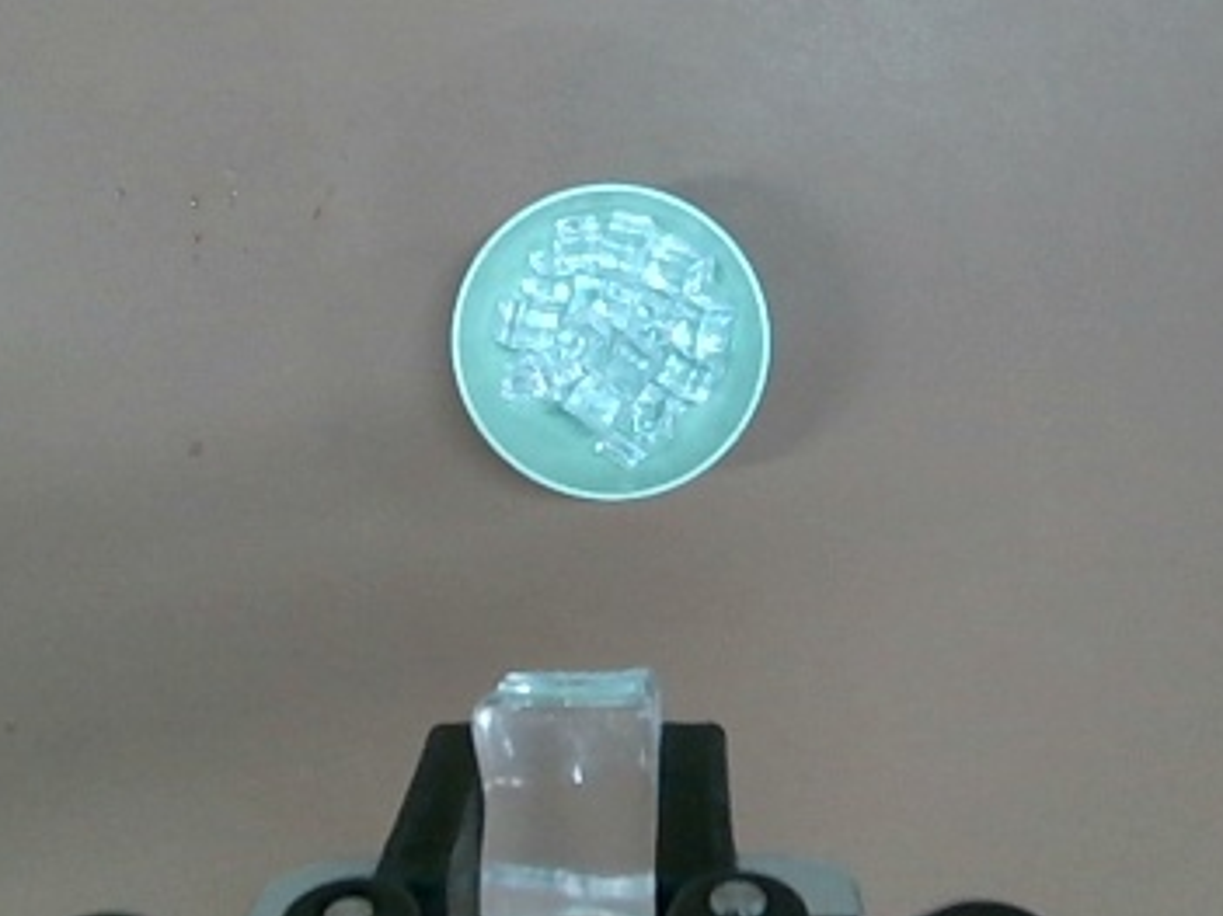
Do you know how wide the pale green bowl is (millimeters)? Leave out the unit.
Answer: 136
Estimate depth: the pale green bowl. Answer in millimeters. Leave out the unit.
Answer: 595
